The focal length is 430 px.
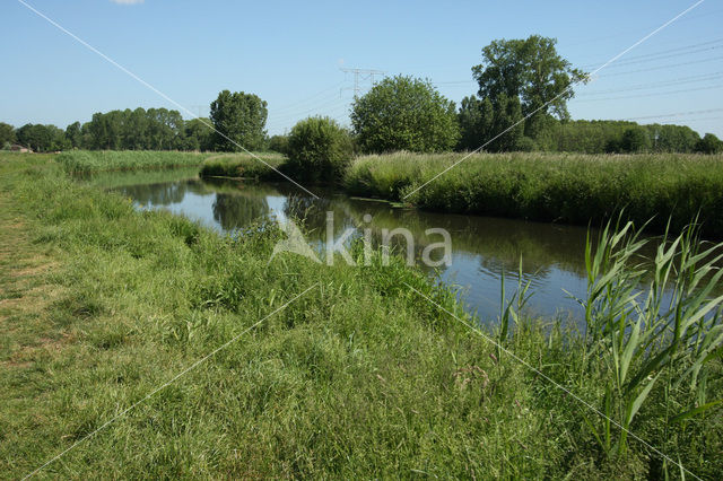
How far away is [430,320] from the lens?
4543 mm

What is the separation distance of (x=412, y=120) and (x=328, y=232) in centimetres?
2086

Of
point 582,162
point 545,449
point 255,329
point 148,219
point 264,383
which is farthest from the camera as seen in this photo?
point 582,162

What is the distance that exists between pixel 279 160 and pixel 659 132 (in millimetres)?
34615

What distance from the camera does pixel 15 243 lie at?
261 inches

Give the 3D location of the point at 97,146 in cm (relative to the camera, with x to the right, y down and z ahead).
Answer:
(-4436, -1586, 7294)

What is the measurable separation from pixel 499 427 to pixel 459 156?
17.6 meters

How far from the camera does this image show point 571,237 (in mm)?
10797

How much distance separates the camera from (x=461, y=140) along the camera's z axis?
4738cm

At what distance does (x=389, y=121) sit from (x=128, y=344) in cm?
2703

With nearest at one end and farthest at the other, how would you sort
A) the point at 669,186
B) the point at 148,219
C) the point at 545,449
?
the point at 545,449 < the point at 148,219 < the point at 669,186

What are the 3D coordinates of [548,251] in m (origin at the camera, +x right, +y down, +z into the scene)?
(4.02, 0.23, 9.34)

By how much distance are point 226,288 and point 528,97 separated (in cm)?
4346

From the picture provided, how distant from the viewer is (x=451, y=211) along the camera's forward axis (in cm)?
1542

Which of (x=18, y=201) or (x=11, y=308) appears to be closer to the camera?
(x=11, y=308)

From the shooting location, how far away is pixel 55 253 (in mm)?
5988

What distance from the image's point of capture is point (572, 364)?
2959 mm

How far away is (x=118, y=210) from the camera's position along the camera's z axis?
30.0ft

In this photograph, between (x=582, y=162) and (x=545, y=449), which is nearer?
(x=545, y=449)

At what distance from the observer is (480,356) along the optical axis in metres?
2.94

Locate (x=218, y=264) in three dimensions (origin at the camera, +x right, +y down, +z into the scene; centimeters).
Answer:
(-189, 32, 575)

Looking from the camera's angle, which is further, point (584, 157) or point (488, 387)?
point (584, 157)

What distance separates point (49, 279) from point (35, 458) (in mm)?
3413
